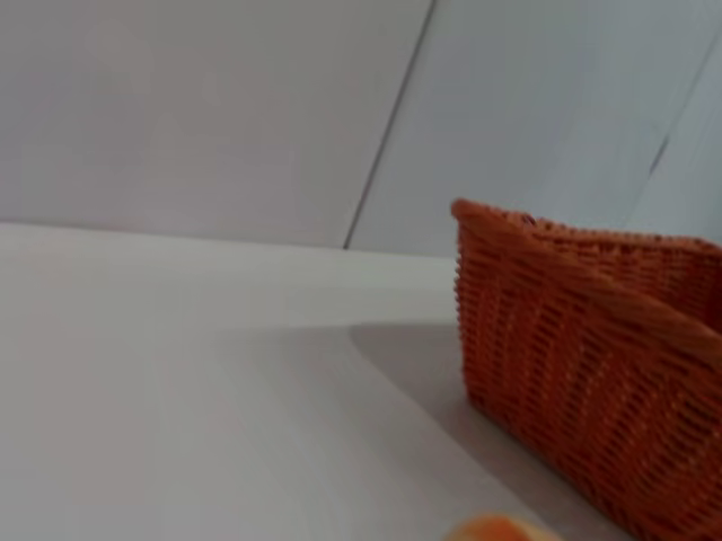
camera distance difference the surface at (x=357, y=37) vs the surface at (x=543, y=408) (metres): 0.135
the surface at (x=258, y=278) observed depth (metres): 0.462
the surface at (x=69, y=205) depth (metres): 0.423
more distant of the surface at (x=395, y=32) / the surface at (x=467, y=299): surface at (x=395, y=32)
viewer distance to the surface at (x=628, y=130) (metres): 0.698
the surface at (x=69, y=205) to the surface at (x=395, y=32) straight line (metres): 0.251
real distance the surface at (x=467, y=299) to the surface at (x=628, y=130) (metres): 0.423
